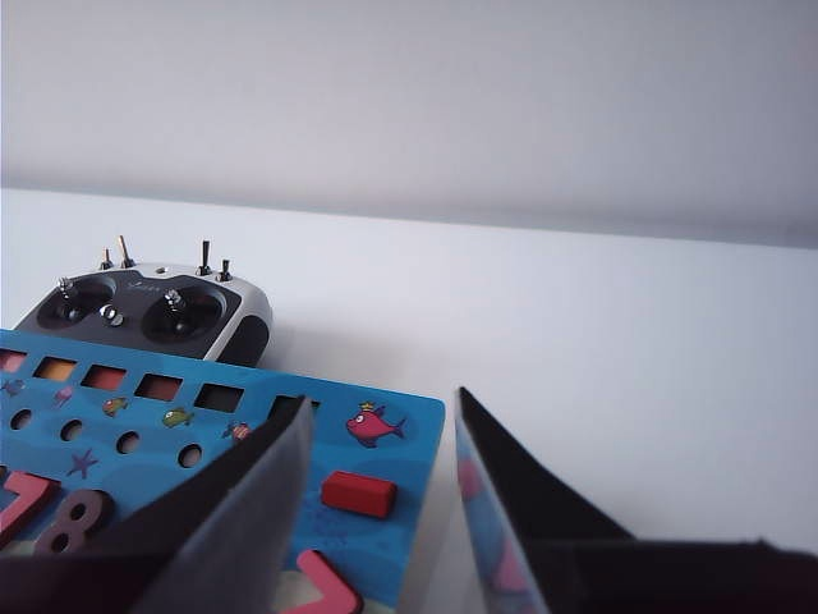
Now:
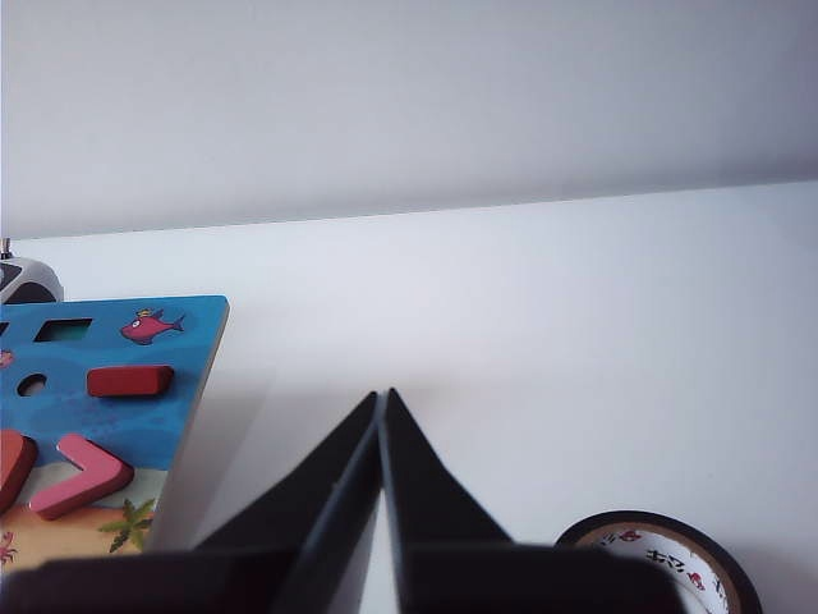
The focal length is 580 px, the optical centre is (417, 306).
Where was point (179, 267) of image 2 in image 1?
[367, 277]
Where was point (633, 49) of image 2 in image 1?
out of view
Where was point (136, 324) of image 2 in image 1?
[360, 419]
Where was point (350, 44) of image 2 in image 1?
[575, 53]
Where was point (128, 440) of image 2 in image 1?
[357, 563]
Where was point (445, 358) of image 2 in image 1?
[650, 478]
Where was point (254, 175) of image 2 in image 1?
[443, 175]
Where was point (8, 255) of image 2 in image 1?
[226, 276]
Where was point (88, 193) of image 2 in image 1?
[282, 172]
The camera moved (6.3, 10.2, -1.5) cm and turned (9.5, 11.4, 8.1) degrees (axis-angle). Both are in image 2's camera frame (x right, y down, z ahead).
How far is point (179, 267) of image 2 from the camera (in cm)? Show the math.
Same point in image 1: (367, 277)
Lens distortion: small
With the camera's turn undone = (367, 277) rotated by (-9.5, -11.4, -8.1) degrees = (250, 390)
Disparity in y = 390 - 267 = 123 px
Pixels from centre = 390 - 306 = 84 px
Depth = (focal length * move down - pixels from centre * move ahead) / disparity = (580 * 10.2 - 84 * (-1.5)) / 123 = (5916 - (-126)) / 123 = 6042 / 123 = 49.1 cm
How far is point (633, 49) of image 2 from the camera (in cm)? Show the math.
Same point in image 1: out of view, so can't triangulate
Depth by eye: about 50.0 cm
